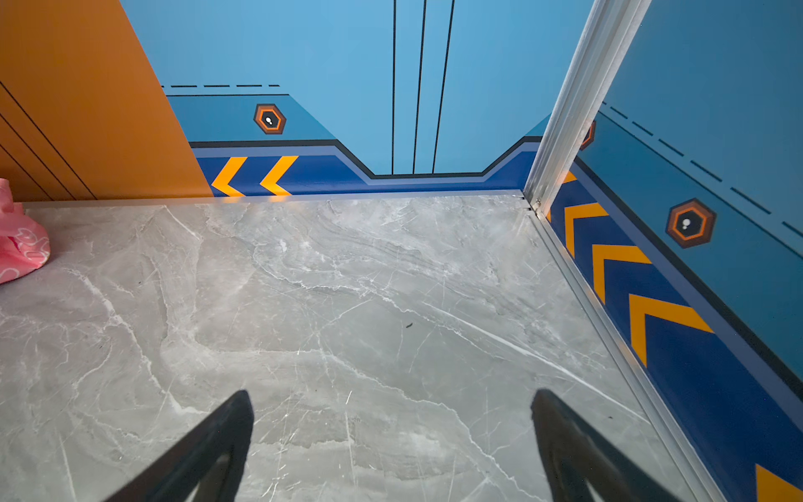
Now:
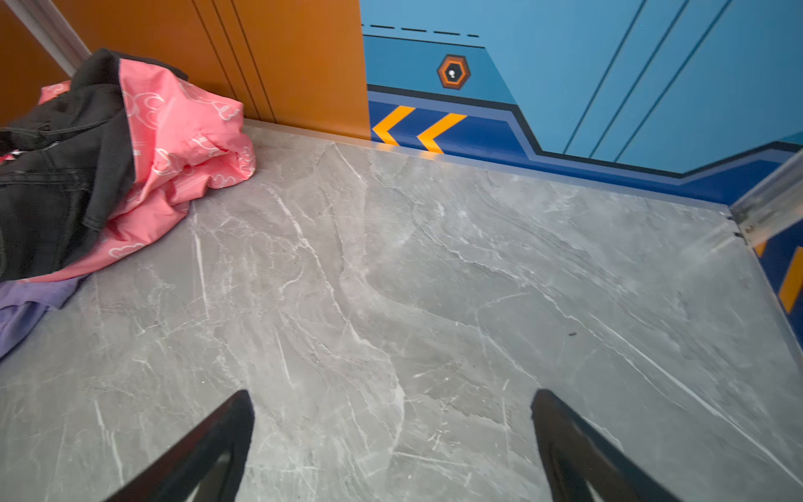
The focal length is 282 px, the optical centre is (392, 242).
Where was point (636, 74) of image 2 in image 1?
[415, 101]
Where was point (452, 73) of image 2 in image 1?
[269, 120]
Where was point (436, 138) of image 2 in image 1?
[278, 182]
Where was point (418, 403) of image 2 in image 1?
[253, 456]
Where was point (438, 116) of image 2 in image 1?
[272, 161]
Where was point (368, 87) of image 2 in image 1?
[191, 145]
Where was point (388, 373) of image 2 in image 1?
hidden
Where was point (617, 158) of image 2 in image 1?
[433, 169]
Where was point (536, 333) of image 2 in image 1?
[377, 335]
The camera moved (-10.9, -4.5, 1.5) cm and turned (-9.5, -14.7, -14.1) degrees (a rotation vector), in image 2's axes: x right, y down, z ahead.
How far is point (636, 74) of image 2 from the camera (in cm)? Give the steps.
Match in image 1: (415, 101)
Lens distortion: small, but non-square pixels can throw off triangulation
Depth ≈ 34.7 cm
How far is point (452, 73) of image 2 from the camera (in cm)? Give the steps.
Match in image 1: (269, 120)
Lens distortion: small, but non-square pixels can throw off triangulation
Depth ≈ 40.6 cm
